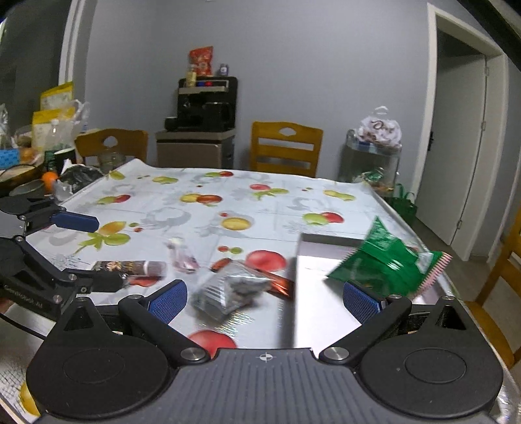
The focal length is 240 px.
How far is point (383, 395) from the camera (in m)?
0.036
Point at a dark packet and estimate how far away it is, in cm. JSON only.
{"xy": [131, 269], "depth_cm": 28.1}
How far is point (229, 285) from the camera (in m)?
0.241
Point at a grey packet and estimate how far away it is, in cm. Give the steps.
Location: (232, 286)
Endpoints: (217, 271), (242, 307)
Size in pixels = sqrt((242 - 217)^2 + (307 - 271)^2) = 44 px
Actual size: about 4.8 cm
Depth = focal length * actual size / size in pixels = 240 * 4.8 / 44 = 26.2 cm
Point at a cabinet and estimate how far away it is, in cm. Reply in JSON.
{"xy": [202, 129], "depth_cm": 133.5}
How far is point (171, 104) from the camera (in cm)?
148.8
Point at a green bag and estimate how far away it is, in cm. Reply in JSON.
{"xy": [387, 260], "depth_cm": 24.1}
